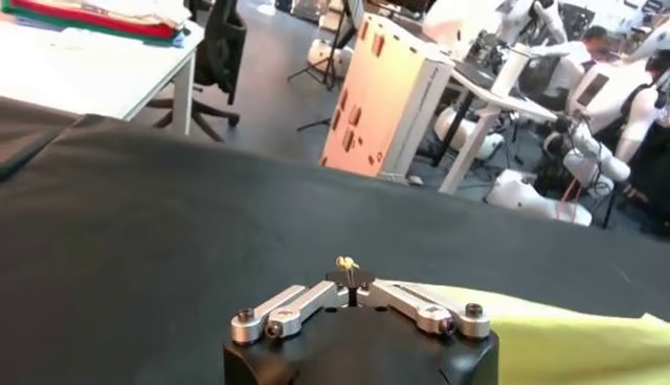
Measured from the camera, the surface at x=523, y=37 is 266.8 centimeters away.
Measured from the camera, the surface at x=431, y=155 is 259.2 centimeters away.
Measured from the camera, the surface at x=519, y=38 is 265.4 centimeters away.
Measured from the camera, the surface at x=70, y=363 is 22.6 centimeters away.
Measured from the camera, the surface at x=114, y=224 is 32.3 centimeters away.
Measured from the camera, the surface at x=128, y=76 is 57.3 centimeters away.
